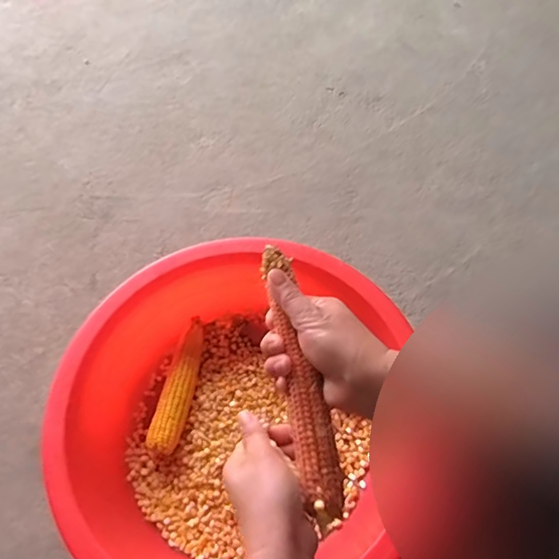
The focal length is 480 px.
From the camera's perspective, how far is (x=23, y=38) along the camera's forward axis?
1.288 m

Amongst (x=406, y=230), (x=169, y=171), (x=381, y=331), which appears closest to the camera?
(x=381, y=331)

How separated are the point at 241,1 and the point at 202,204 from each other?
2.164 feet

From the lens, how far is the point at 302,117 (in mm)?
1121

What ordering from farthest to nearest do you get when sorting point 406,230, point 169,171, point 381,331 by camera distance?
point 169,171
point 406,230
point 381,331

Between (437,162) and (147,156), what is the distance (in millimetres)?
636

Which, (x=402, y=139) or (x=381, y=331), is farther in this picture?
(x=402, y=139)

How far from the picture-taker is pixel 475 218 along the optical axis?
0.975 metres

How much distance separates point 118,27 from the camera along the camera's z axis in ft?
4.264

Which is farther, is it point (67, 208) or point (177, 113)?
point (177, 113)

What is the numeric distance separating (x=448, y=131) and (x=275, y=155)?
1.275 ft

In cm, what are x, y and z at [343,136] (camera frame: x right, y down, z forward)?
(14.4, -32.4, 108.8)

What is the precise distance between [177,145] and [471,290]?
27.66 inches

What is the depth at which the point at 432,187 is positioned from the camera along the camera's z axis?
1.002 meters

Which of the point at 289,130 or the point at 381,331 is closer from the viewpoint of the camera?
the point at 381,331

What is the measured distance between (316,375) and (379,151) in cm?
78.4

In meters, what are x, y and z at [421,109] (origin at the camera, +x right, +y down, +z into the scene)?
(0.325, -0.391, 1.102)

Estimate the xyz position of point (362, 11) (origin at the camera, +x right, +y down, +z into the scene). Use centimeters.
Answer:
(21.7, -70.4, 126.1)

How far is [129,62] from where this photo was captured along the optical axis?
1.219 meters

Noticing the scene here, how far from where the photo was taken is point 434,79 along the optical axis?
116.8 centimetres

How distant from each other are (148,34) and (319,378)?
4.003ft

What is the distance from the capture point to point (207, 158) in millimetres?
1071

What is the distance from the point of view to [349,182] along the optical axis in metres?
1.026
